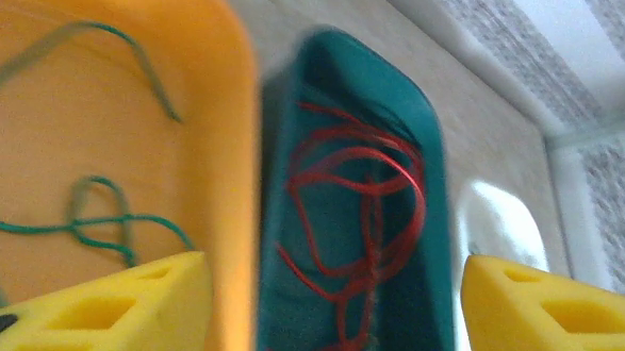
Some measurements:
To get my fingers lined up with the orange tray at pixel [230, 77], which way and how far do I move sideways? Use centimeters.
5.9 centimeters left

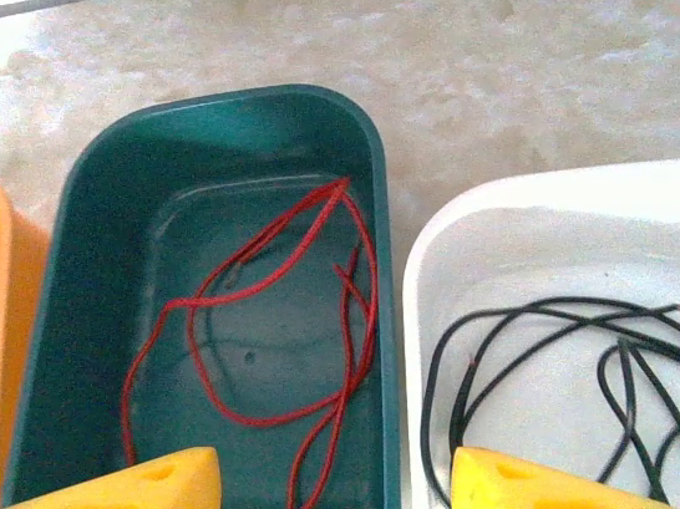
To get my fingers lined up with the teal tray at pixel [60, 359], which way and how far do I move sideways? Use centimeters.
12.8 centimeters left

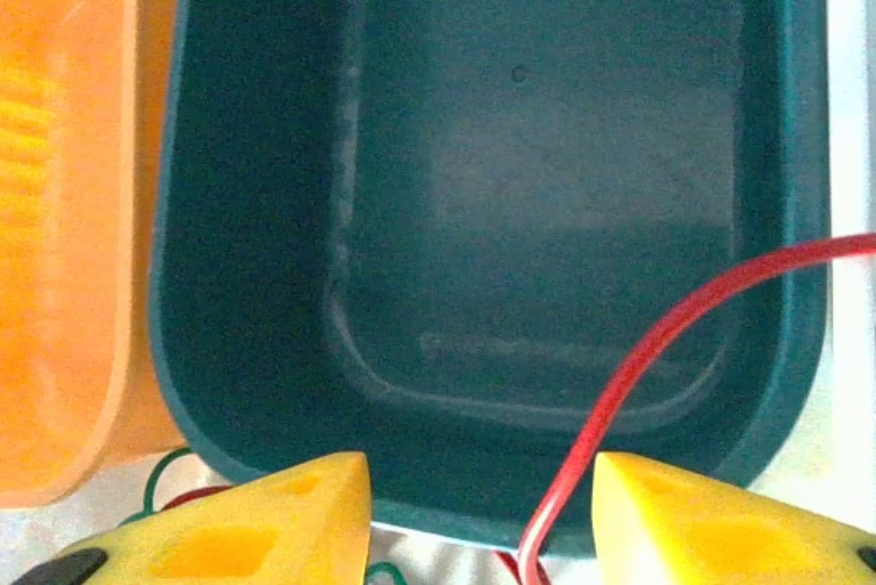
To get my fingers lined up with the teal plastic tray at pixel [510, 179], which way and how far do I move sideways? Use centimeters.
1.0 centimeters right

